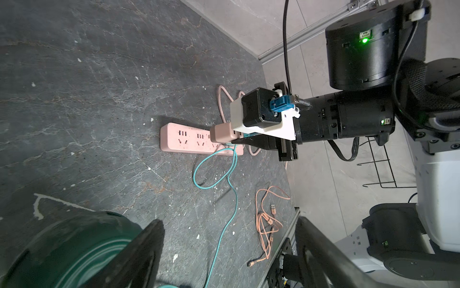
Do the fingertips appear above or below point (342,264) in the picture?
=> Above.
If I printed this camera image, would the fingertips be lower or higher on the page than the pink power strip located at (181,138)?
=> Lower.
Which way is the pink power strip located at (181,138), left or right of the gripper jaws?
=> Left.
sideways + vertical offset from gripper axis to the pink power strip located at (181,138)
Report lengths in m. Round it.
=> 0.08m to the left, 0.04m down.
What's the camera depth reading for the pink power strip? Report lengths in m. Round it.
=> Approx. 0.28m.
